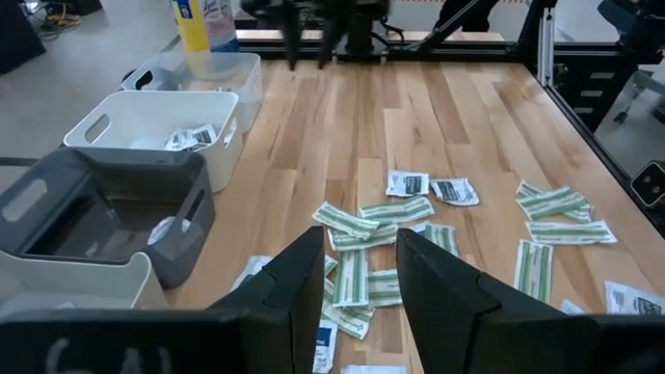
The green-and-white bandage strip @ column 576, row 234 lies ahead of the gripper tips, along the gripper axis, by 0.255 m.
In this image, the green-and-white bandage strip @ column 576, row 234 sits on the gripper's right.
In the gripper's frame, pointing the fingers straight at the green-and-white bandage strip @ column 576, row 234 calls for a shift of 0.273 m right and 0.128 m down.
